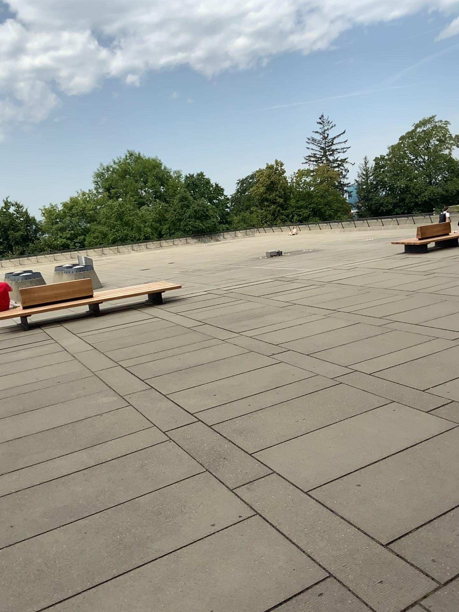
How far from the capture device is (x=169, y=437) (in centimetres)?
480

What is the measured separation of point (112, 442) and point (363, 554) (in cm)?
265

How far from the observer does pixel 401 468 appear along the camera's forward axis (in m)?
3.75

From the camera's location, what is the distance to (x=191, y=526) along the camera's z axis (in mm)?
3369

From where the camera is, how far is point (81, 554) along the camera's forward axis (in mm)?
3203

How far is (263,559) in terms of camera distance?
296 centimetres

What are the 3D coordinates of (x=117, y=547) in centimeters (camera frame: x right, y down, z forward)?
(-72, 154, 323)

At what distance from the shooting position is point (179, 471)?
413 cm

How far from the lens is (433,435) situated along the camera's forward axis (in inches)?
167

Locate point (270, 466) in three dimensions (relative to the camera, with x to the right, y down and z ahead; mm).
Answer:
(315, 1286, 4043)

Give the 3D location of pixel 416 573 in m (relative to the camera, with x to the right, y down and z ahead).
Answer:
(1.00, 1.45, 2.73)

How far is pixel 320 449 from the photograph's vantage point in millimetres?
4227

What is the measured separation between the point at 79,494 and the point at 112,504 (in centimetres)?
34

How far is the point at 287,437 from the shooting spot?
4.55 meters
